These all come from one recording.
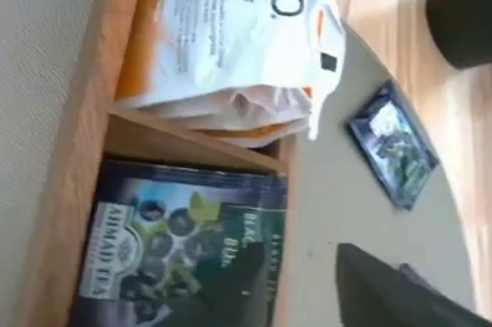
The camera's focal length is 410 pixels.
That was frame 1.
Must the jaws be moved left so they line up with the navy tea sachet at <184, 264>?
yes

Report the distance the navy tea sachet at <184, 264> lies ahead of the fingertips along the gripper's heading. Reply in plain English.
That'd be 24 mm.

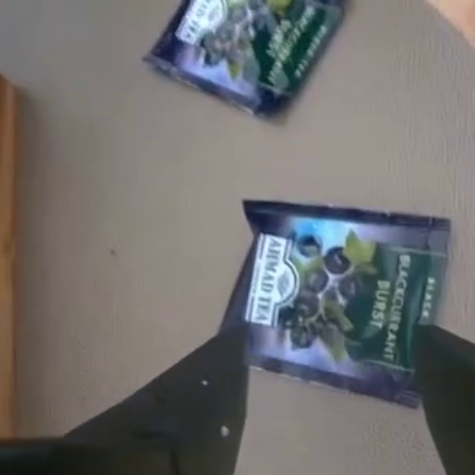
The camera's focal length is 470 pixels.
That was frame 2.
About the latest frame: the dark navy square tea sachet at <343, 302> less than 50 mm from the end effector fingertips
no

